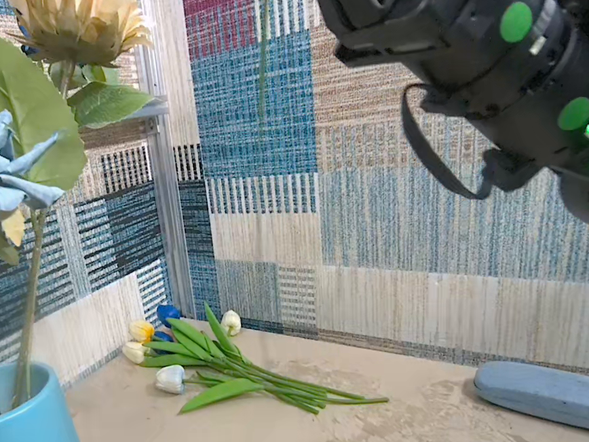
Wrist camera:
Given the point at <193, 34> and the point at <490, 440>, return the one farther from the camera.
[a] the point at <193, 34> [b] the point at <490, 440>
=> [a]
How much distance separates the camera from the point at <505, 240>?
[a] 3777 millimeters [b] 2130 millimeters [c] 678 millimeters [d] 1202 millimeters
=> [c]
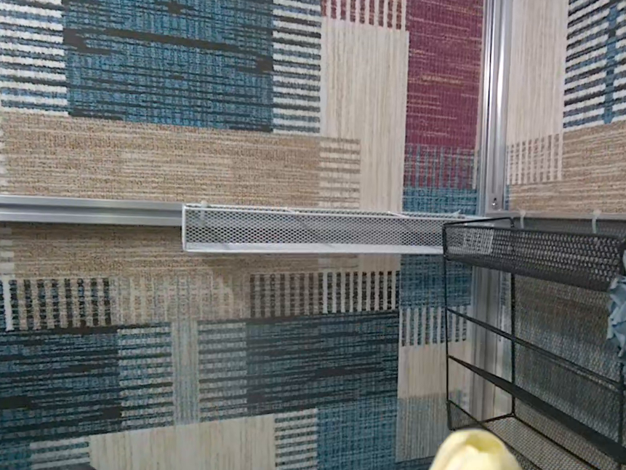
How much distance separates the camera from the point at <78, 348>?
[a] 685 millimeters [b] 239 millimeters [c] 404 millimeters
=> [a]
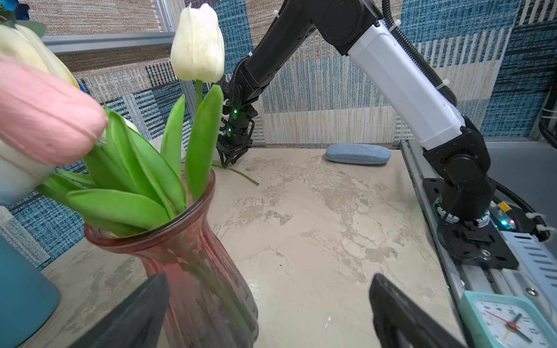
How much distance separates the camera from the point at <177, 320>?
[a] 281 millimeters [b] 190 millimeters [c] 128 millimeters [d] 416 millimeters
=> [b]
